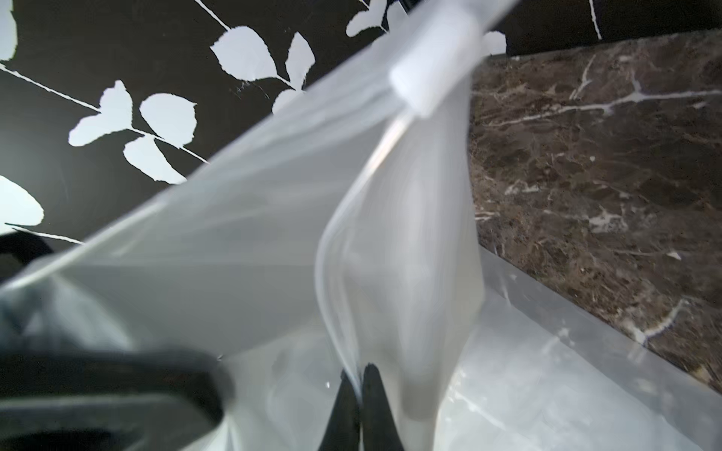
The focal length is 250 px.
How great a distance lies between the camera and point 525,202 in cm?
36.1

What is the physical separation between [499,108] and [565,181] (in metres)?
0.185

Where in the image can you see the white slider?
[430, 77]

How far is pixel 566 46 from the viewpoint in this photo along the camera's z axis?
416 millimetres

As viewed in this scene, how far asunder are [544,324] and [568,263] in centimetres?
7.4

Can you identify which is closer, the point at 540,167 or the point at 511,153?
the point at 540,167

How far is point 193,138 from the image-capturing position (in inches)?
17.27

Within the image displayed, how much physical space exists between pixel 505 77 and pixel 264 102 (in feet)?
1.483

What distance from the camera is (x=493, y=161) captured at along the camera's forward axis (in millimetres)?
422

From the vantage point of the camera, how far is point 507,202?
37.9 cm

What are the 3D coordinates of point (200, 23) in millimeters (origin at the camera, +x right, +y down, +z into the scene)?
(-243, -302, 392)

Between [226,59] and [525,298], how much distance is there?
0.563 metres

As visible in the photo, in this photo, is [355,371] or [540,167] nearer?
[355,371]

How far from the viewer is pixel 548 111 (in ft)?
1.275

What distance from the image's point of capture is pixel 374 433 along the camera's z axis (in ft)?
0.206

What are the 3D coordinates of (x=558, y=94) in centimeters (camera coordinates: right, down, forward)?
(30.9, -19.6, 38.8)

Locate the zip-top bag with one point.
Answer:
[241,253]

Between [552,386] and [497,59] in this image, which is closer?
[552,386]

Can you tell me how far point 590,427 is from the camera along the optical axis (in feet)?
0.791
